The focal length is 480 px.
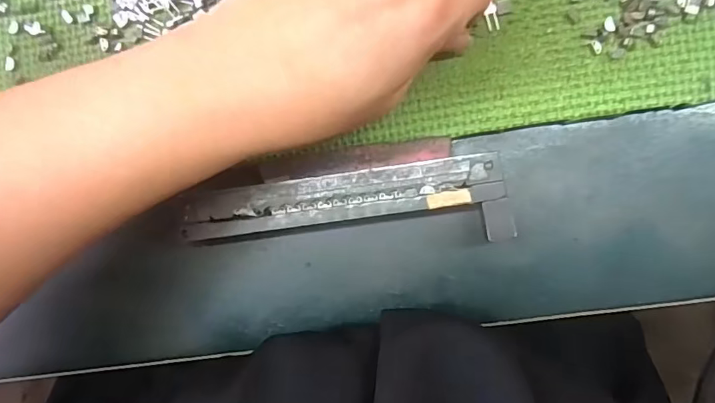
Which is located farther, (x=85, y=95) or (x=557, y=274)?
(x=557, y=274)

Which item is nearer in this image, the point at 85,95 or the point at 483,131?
the point at 85,95

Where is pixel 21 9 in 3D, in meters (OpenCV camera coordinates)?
(-0.171, -0.097, 0.242)

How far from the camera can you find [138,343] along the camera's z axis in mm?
255

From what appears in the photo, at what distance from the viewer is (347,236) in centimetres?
24.0

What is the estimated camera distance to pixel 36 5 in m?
0.24

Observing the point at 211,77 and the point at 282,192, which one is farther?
the point at 282,192

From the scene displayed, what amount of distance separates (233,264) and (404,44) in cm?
14.5

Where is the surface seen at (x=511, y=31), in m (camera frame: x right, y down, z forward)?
(0.072, -0.080, 0.225)

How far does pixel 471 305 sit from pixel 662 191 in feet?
0.35

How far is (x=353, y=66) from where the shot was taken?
0.525ft

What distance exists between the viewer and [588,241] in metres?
0.23

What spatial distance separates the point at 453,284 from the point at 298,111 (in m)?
0.12

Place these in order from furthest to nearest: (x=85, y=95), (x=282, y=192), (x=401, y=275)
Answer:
(x=401, y=275)
(x=282, y=192)
(x=85, y=95)

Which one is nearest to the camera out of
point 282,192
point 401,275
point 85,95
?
point 85,95

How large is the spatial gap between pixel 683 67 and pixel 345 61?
164 mm

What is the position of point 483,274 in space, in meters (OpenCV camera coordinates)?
(0.062, 0.036, 0.235)

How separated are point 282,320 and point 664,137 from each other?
0.680 feet

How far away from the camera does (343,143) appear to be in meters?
0.23

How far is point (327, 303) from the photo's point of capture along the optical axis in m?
0.24

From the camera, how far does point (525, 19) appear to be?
0.22m

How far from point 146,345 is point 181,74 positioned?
161 millimetres

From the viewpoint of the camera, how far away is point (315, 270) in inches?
9.52
